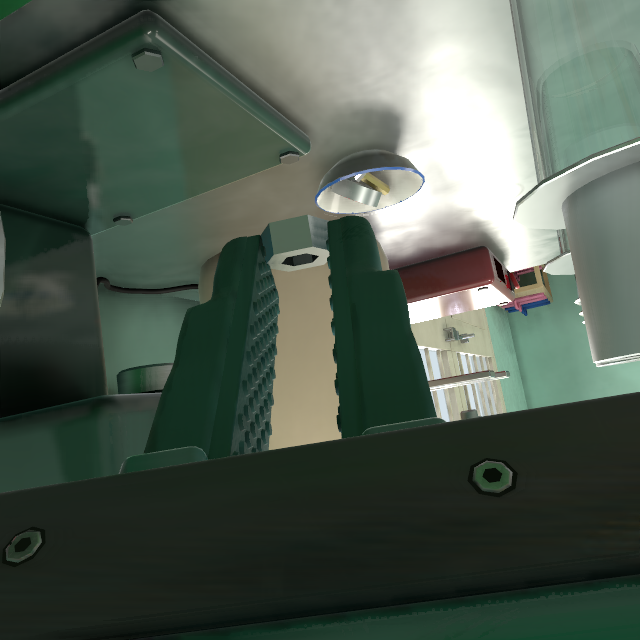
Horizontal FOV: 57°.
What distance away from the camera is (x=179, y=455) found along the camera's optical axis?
0.083m

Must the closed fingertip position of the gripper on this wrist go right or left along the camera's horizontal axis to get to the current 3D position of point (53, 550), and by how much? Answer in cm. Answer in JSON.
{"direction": "left", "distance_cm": 2.4}

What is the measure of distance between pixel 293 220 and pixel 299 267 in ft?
0.054

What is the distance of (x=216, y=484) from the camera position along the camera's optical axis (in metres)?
0.065

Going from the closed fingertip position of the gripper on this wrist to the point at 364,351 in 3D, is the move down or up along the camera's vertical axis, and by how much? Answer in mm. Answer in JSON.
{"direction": "down", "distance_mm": 21}

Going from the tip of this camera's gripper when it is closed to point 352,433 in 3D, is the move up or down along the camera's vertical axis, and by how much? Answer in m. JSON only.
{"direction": "down", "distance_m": 0.032}

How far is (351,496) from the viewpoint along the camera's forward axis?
6.0 cm

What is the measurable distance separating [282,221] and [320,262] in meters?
0.017

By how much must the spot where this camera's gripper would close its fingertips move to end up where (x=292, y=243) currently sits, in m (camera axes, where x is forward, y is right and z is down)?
(-0.012, -0.002, -0.003)

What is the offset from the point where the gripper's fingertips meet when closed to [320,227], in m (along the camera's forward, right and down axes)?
(-0.009, 0.005, -0.007)

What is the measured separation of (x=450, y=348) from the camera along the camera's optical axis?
2.091m

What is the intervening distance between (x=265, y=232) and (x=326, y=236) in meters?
0.015

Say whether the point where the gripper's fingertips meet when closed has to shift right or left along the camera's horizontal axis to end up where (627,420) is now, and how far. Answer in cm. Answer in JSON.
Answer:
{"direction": "right", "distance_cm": 3.7}

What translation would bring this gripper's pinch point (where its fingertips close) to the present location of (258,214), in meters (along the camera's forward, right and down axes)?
(0.342, -0.047, -0.073)

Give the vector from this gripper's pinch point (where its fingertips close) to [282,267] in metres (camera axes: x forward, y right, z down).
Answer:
(-0.001, -0.005, 0.002)

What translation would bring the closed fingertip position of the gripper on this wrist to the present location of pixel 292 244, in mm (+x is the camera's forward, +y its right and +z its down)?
(-12, -2, -3)

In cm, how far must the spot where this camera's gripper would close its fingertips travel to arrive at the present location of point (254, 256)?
1.8

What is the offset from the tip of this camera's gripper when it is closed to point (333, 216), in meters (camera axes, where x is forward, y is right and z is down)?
(0.378, 0.017, -0.078)

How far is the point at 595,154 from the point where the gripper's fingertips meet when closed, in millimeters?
100

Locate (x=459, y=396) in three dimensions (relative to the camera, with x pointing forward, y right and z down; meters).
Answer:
(2.053, 0.487, 0.267)
